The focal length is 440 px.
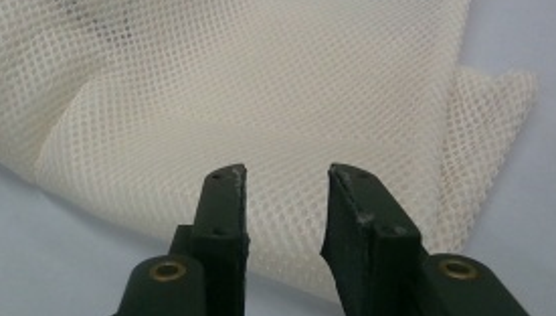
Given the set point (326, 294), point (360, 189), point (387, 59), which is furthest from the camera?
point (387, 59)

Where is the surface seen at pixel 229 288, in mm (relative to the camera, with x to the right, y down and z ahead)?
(-9, 23, 77)

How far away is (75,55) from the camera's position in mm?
222

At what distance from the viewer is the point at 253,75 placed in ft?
0.781

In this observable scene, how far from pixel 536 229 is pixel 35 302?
0.211 m

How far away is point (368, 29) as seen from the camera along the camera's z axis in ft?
0.810

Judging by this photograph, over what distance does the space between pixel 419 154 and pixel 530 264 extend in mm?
60

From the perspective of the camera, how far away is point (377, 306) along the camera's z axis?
77mm

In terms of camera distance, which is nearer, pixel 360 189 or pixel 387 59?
pixel 360 189

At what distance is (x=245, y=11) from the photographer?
267 millimetres

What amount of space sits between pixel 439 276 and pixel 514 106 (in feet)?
0.525

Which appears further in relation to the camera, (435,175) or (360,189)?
(435,175)

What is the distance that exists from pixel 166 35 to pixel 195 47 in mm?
17

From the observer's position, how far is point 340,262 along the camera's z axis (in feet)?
0.304

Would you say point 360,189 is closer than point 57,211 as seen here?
Yes

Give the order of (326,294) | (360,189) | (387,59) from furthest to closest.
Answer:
(387,59), (326,294), (360,189)

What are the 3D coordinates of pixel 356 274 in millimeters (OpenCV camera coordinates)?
(15, 22, 82)

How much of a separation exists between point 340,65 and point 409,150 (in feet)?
0.209

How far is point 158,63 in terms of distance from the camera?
245 mm

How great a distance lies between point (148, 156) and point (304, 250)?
0.298ft

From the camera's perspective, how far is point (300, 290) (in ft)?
0.558

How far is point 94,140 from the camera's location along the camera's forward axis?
8.32 inches

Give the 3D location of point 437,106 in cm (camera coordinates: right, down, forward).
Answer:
(7.3, -2.3, 20.6)
